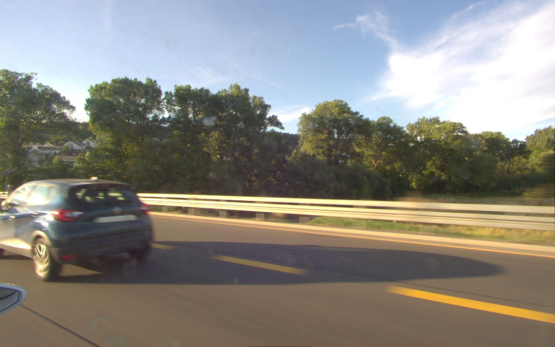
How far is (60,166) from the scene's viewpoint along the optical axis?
56770 millimetres

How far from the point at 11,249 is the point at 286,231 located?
6.37 m

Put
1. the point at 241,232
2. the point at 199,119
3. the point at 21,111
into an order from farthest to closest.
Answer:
the point at 199,119 → the point at 21,111 → the point at 241,232

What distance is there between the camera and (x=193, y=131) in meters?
67.8

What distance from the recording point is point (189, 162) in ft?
190

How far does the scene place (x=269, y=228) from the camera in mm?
9651

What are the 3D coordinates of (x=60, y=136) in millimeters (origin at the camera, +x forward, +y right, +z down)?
(62963, -48186, -9055)

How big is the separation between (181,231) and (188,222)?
6.95 ft

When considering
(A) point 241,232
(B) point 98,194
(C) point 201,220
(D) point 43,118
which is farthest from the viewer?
(D) point 43,118

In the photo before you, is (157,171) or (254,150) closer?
(157,171)

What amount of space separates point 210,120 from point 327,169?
3031cm

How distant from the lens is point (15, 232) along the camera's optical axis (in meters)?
4.93

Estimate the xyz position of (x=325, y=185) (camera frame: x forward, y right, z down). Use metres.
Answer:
(67.29, 11.25, 1.46)

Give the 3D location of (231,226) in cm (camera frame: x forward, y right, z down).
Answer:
(1006, -163, 163)

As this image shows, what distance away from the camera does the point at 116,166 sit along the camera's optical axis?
199 ft

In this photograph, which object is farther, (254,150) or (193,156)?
(254,150)

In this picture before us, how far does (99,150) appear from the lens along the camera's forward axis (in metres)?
63.0

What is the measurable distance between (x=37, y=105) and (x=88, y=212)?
2582 inches

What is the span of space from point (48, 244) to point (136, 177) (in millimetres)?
55898

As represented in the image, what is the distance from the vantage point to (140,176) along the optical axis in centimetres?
5627

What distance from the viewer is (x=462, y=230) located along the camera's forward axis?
354 inches

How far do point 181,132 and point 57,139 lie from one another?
26.8 m

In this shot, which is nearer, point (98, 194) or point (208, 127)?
point (98, 194)
